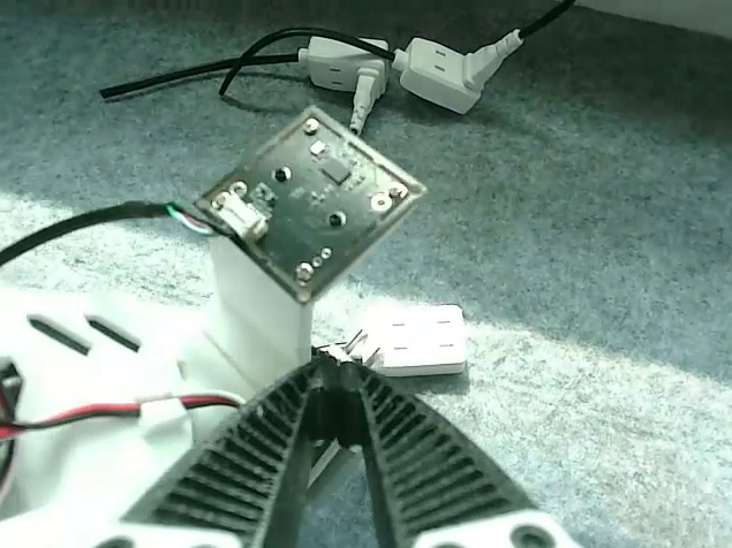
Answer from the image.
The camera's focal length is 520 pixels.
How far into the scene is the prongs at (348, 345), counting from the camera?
About 25.6 centimeters.
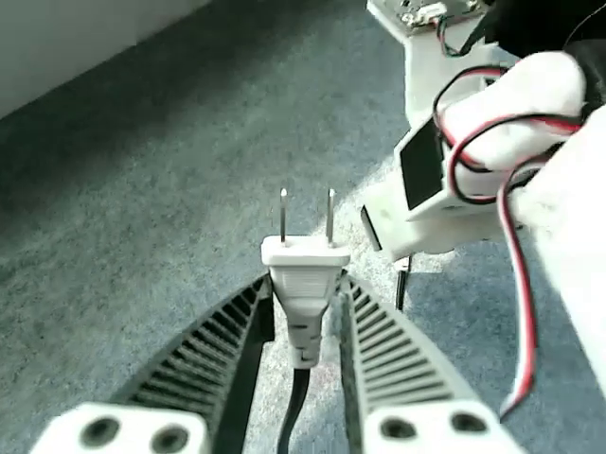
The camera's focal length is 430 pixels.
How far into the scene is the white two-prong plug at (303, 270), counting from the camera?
About 11.8 centimeters.
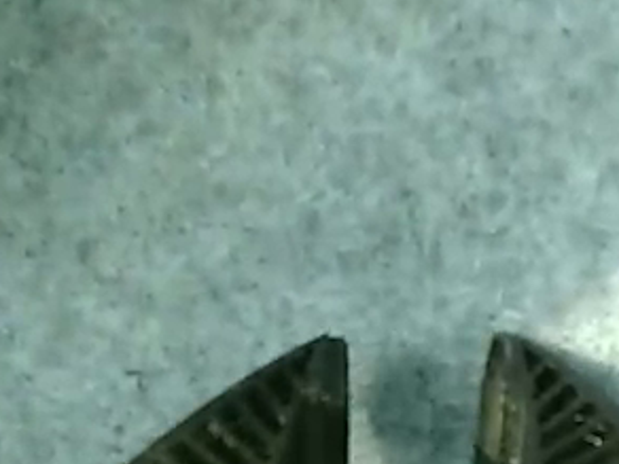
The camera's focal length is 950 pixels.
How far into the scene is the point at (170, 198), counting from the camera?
About 13.5 centimeters.
